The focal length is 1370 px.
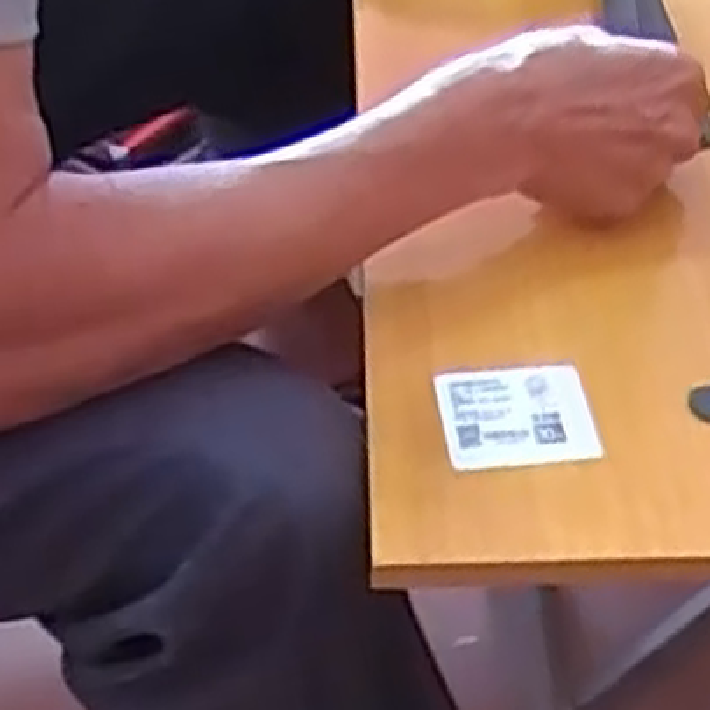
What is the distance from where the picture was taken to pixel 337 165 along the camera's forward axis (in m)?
0.526

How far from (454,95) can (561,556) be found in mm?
191

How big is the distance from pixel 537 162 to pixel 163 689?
0.256m

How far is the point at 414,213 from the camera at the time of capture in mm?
556

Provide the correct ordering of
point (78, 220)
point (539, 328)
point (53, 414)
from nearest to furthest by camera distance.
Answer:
point (78, 220), point (53, 414), point (539, 328)

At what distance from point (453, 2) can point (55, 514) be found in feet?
1.703

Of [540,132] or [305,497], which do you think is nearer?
[305,497]

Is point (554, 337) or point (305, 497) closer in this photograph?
point (305, 497)

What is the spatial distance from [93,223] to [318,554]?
14.3cm

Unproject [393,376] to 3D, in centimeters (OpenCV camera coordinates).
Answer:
(1.6, 0.8, 55.9)

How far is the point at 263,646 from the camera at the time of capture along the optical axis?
0.541 metres

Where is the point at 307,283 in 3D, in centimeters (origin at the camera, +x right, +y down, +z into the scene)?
(-1.8, -2.8, 54.1)

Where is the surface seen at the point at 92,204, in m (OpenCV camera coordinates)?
(-0.092, -0.053, 0.493)

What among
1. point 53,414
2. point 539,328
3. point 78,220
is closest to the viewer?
point 78,220

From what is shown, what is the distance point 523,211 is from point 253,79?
21.26 inches

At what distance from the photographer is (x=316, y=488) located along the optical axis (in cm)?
51.9

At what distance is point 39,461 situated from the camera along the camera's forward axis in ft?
1.782

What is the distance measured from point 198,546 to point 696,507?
0.185 metres

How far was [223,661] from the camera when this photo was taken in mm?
546

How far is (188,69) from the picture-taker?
1114mm

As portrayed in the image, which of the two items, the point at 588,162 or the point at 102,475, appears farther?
the point at 588,162

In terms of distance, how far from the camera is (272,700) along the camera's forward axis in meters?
0.568

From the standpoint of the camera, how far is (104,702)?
573 mm
